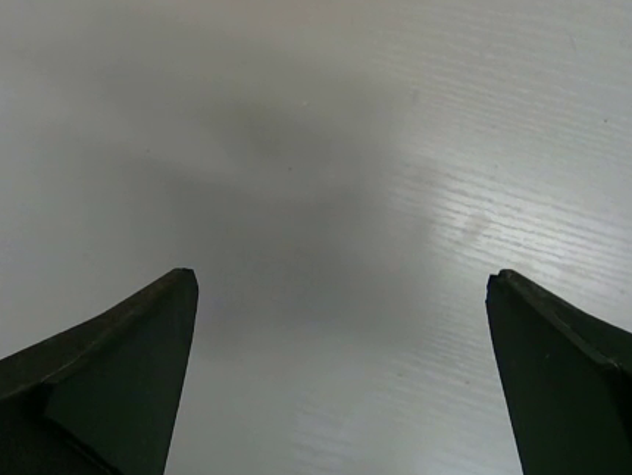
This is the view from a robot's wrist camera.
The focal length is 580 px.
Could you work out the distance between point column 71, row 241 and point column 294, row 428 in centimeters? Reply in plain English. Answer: About 13.3 cm apart.
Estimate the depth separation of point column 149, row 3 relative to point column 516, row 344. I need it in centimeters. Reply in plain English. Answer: 13.0 cm behind.
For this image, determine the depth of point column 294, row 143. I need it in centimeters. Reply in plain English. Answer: About 25.6 cm.
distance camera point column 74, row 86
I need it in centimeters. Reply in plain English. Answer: About 26.1 cm.
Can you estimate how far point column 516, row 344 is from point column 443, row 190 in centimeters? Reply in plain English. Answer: Looks like 13.7 cm.
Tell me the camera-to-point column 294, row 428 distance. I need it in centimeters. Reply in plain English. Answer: 27.1 cm.
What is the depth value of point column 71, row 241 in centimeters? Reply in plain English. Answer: About 26.9 cm from the camera.
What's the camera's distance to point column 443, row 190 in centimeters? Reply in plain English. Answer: Maybe 25.3 cm.
